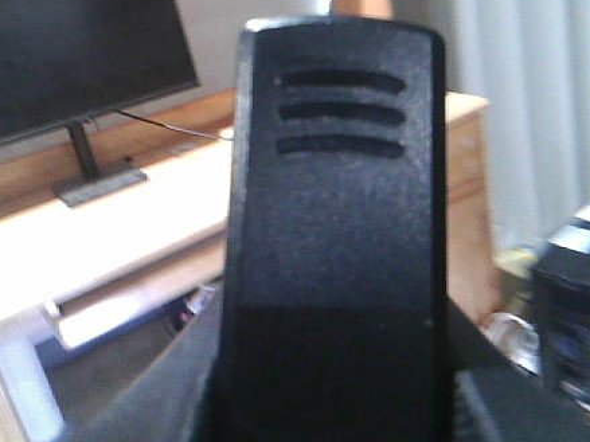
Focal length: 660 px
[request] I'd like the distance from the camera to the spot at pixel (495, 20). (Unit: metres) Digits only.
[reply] 1.8
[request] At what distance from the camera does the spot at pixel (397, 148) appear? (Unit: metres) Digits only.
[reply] 0.1
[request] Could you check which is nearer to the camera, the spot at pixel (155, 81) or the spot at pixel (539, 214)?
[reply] spot at pixel (155, 81)
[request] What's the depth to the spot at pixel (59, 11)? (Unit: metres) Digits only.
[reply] 1.3
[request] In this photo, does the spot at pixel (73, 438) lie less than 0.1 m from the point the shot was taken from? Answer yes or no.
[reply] yes
